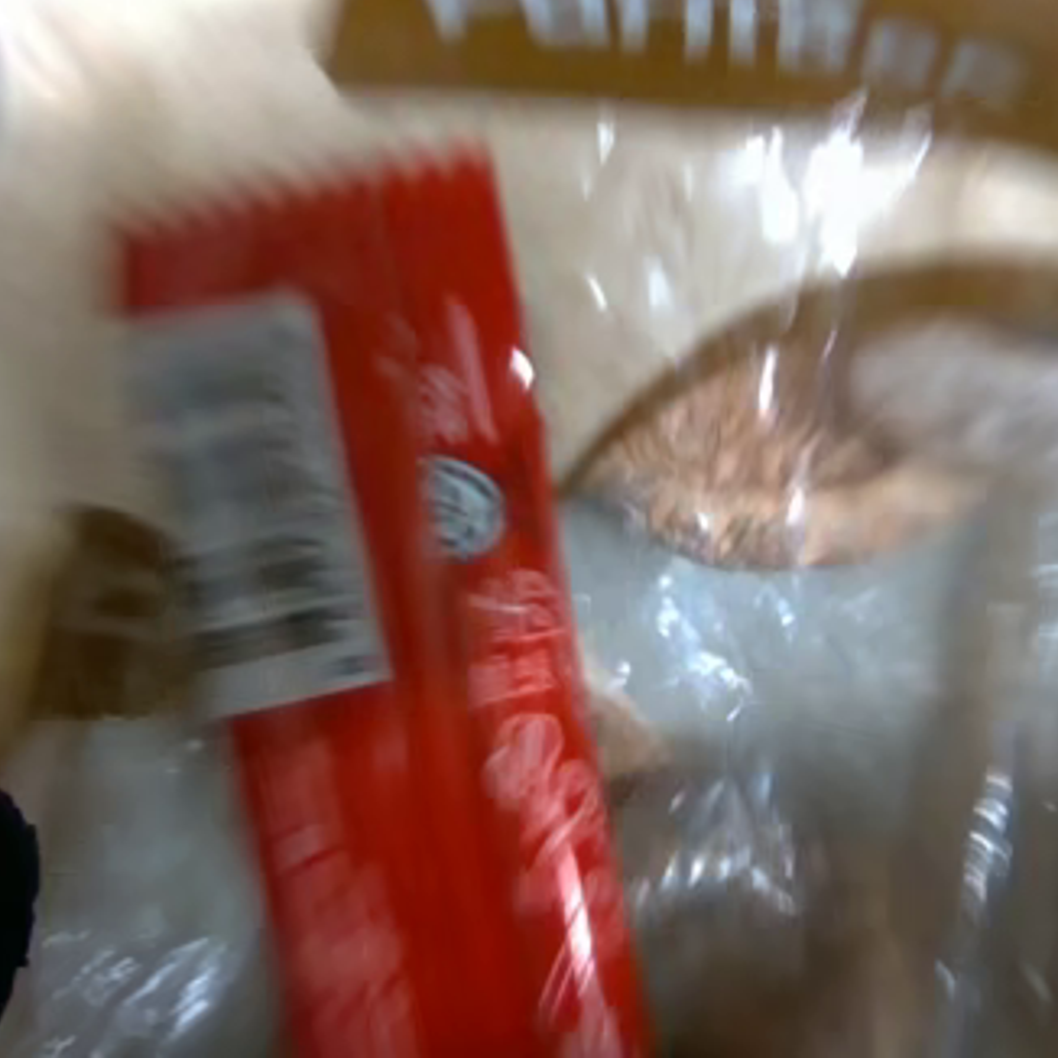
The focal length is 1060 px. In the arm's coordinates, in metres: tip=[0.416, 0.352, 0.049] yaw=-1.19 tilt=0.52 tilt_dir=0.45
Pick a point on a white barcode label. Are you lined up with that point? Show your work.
White barcode label: pixel (235, 391)
Where the gripper would land: (572, 807)
Error right in the image ~ -0.027 m
Error up in the image ~ 0.040 m
Image right, in the arm's axes = (cos(yaw), sin(yaw)) = (cos(-1.19), sin(-1.19)) = (0.372, -0.928)
Image up, in the arm's axes = (-sin(yaw), cos(yaw)) = (0.928, 0.372)
Move = error right * image right + error up * image up = -0.027 * (0.372, -0.928) + 0.040 * (0.928, 0.372) = (0.027, 0.040) m
Target = tip + move = (0.416, 0.352) + (0.027, 0.040) = (0.443, 0.392) m
Distance to move = sqrt(0.027**2 + 0.040**2) = 0.048 m
Lined up (within 0.02 m)? 0.048 >= 0.02, so no
